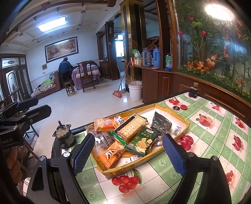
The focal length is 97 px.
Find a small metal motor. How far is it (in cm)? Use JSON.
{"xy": [64, 136], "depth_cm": 23.4}
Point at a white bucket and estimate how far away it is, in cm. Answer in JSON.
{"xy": [134, 91], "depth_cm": 196.1}
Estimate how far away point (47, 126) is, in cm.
147.7
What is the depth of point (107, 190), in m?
0.155
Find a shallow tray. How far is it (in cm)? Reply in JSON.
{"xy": [187, 125], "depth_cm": 26.7}
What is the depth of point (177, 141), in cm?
26.2
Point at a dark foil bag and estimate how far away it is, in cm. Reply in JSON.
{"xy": [160, 124], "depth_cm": 25.3}
